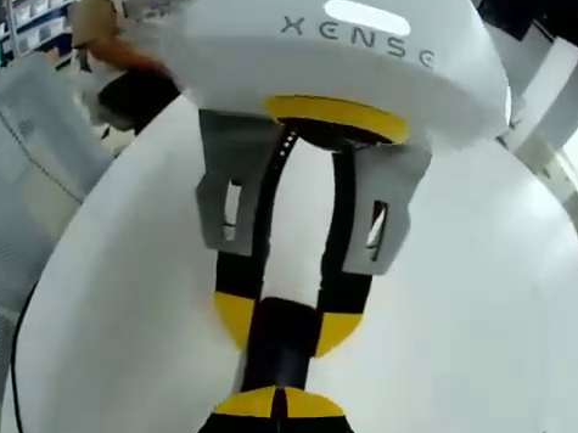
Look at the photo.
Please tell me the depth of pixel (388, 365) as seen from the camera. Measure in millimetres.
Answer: 154
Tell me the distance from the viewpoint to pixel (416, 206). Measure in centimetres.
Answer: 25.6
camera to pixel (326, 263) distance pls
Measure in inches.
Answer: 4.7
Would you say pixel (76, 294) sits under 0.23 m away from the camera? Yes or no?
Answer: yes
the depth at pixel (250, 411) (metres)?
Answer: 0.077
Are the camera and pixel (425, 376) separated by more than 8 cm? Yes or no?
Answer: yes
